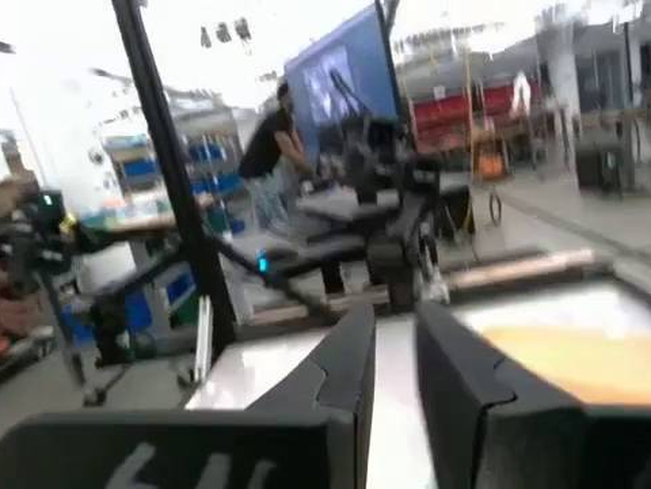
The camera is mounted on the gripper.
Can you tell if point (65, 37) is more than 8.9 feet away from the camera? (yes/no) yes
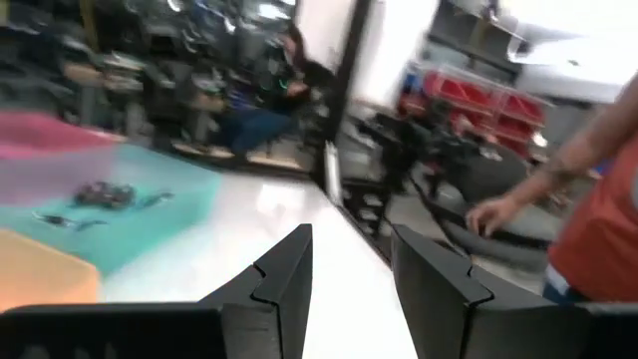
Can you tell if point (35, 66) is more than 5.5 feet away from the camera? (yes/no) yes
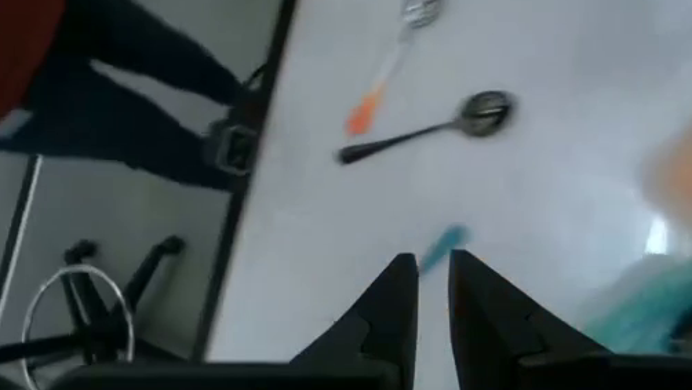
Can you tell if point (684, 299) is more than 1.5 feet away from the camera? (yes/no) no
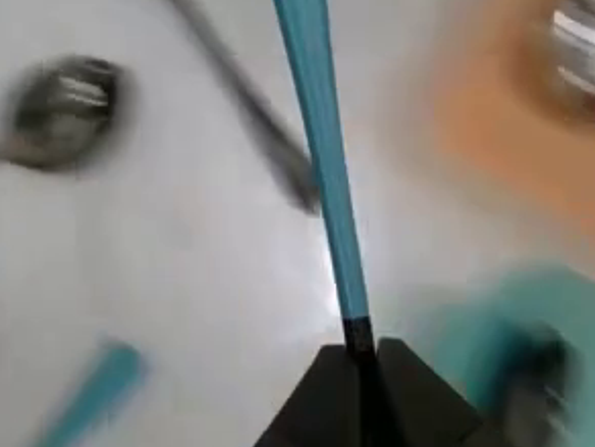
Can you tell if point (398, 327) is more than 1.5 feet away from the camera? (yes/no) no
